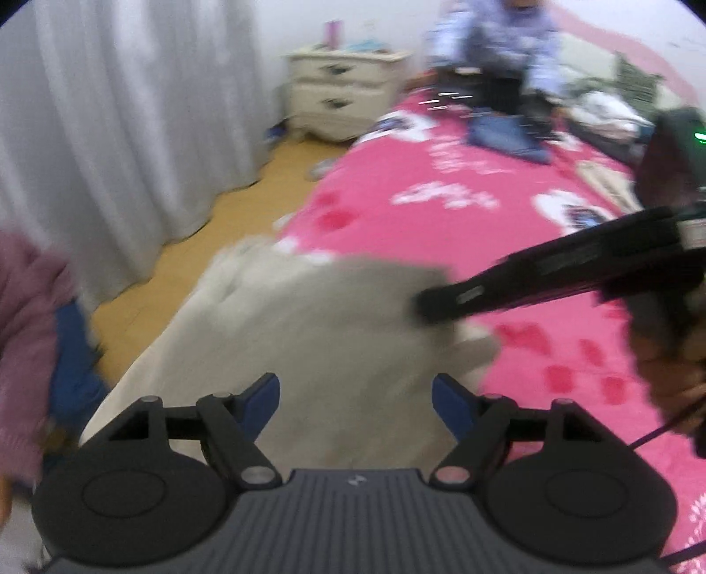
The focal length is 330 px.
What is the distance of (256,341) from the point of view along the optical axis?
216 millimetres

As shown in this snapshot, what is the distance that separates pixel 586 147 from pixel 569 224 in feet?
2.010

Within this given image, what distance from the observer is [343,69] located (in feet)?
4.052

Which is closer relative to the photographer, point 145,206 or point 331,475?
point 331,475

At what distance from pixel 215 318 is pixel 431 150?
0.597 m

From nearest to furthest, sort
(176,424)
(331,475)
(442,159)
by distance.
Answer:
(331,475) → (176,424) → (442,159)

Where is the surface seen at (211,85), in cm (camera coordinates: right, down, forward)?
(-55.4, -83.0, 96.8)

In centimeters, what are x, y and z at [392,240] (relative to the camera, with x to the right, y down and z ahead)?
(4.9, -8.5, 44.7)

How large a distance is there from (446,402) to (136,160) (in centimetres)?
116.9

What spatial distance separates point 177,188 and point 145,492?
1244mm

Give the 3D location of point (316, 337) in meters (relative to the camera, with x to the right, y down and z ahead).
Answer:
(-0.027, 0.023, 0.220)

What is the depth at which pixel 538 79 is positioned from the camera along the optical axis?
28.35 inches

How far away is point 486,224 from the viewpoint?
0.489 metres

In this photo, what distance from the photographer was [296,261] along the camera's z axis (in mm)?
259

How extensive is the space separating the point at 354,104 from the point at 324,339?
1.490 metres

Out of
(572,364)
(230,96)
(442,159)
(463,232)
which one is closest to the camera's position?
(572,364)

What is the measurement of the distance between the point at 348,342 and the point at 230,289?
0.098 metres

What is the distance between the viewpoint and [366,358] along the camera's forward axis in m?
0.211

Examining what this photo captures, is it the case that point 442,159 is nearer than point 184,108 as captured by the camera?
Yes

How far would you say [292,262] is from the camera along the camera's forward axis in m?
0.257

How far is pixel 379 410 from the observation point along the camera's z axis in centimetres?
19.3

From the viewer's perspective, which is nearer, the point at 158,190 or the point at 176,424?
the point at 176,424

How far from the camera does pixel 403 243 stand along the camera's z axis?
447 mm
